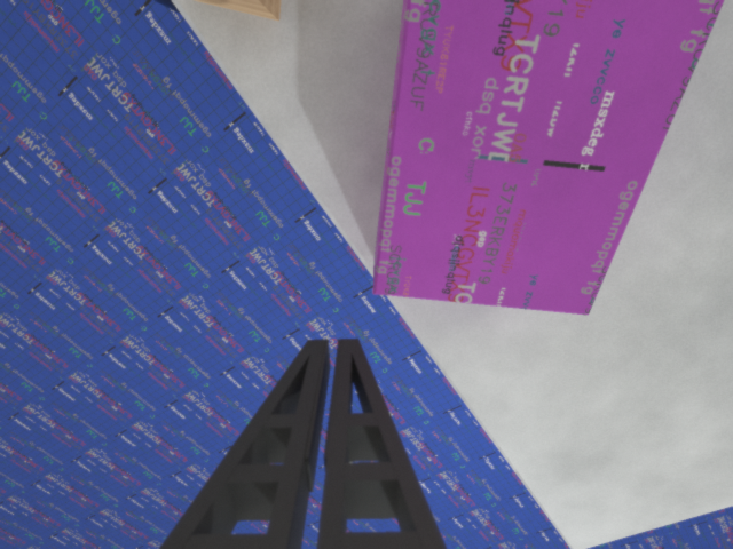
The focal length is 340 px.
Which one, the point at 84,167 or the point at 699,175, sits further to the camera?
the point at 84,167

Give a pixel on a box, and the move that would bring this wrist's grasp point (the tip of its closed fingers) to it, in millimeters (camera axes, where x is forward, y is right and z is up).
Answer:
(526, 143), offset (-6, 50, 56)

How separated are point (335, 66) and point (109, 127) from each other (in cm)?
107.4

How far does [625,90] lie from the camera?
83 mm

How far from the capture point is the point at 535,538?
1.590 m

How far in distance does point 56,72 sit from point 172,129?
0.289 metres

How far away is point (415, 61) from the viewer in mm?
82

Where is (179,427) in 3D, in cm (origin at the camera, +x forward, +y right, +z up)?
(135.2, -74.0, -60.4)

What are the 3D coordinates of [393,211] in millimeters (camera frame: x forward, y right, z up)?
(97, 8, 18)

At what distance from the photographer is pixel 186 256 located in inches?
41.00

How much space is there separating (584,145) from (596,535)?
0.789 ft

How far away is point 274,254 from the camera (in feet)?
3.378

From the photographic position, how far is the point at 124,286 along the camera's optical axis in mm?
1091

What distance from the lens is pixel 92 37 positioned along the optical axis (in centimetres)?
81.0

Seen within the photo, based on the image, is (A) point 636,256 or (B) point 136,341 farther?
(B) point 136,341

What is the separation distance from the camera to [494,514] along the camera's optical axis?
1.524 m

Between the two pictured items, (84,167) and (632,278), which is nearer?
(632,278)

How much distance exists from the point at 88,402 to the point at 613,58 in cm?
174.8
